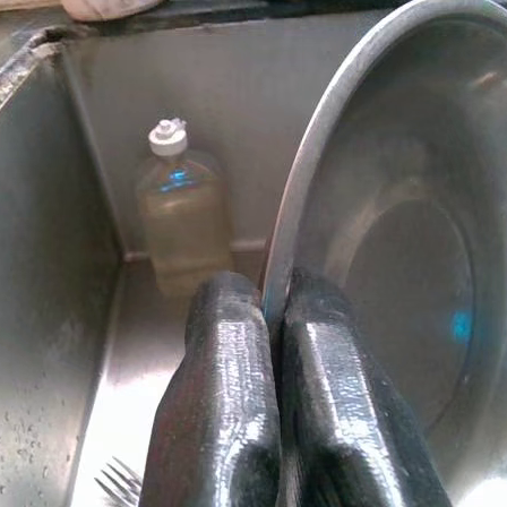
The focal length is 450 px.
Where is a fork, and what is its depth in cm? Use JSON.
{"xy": [122, 493], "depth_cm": 31.5}
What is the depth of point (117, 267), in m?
0.438
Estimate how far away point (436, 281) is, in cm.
17.7
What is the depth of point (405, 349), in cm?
16.9
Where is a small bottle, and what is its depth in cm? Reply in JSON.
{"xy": [180, 215], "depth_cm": 37.4}
